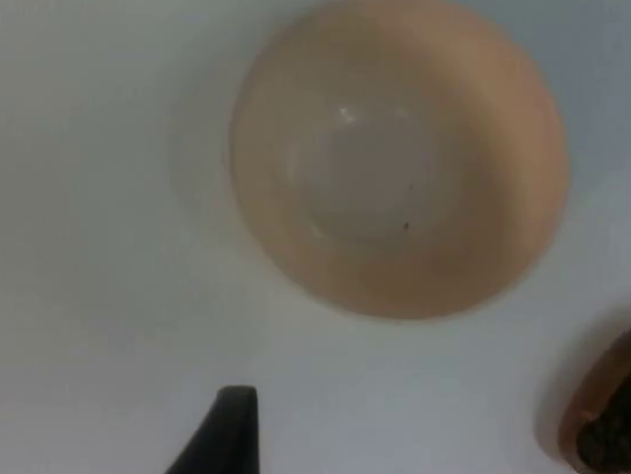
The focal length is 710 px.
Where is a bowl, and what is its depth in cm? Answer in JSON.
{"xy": [401, 169], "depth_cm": 36.2}
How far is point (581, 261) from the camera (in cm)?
36.7
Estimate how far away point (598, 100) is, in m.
0.380
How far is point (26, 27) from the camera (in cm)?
35.0
